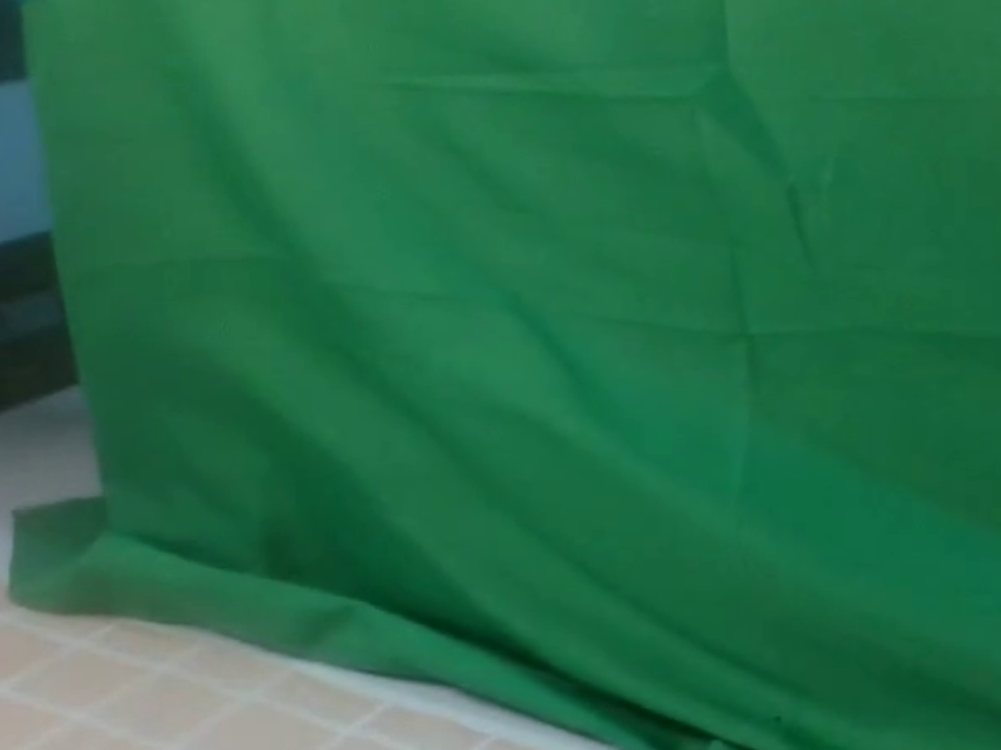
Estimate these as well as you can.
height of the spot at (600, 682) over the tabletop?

16 millimeters

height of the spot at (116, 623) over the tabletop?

0 millimeters

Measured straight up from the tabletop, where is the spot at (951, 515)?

98 millimeters

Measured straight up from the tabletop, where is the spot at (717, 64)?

219 millimeters

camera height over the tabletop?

281 millimeters

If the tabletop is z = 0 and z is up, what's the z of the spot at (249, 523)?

40 millimeters

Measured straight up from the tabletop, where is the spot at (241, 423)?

82 millimeters

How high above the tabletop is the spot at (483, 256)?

158 millimeters

